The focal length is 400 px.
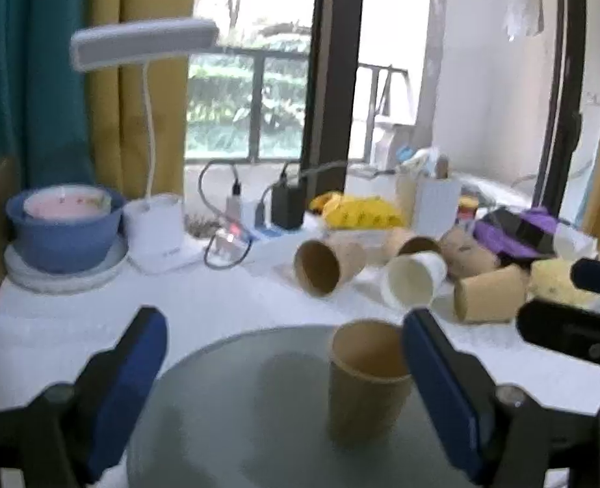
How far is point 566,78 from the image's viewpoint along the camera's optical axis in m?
0.999

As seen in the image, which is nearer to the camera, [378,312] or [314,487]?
[314,487]

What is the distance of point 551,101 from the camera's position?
1091 mm

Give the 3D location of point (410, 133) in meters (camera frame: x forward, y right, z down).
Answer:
(2.448, 0.722, -0.705)

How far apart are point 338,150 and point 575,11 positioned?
3.458 ft

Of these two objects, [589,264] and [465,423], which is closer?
[465,423]

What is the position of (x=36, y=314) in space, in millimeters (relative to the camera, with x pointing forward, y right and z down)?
(370, -292, 84)

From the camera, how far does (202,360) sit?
0.359 metres

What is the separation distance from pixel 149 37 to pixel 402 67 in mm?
2228

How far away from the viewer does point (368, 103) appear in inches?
94.58

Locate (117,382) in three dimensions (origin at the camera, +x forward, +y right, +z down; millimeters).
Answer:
(81, -41, 33)

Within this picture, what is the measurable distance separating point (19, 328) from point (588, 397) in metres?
0.609

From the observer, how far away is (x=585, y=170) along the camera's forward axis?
1197 mm

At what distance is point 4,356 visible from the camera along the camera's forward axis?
29.9cm

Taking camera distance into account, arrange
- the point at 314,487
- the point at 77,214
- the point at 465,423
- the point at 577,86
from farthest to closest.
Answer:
the point at 577,86, the point at 77,214, the point at 314,487, the point at 465,423

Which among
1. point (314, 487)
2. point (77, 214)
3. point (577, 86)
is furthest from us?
point (577, 86)

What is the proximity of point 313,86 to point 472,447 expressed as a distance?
28.22 inches

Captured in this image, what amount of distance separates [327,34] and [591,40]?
1.407m

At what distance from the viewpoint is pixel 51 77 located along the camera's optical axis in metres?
0.417

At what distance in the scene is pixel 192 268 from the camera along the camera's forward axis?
53.3cm

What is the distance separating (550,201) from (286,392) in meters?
1.205

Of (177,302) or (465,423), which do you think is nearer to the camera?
(465,423)

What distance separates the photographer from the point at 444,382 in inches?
3.49
